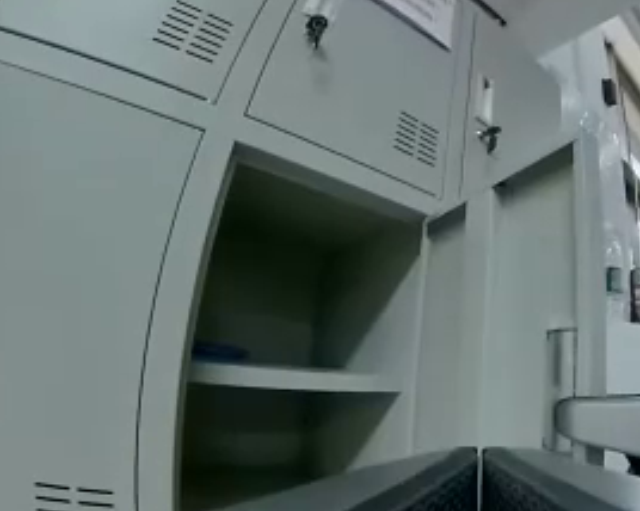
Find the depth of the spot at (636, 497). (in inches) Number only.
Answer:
1.9
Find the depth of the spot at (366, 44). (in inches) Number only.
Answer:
17.6
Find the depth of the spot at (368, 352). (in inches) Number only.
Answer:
21.1
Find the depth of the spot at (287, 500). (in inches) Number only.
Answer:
3.2
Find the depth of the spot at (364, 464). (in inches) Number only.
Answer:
19.1
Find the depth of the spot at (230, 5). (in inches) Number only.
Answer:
15.0
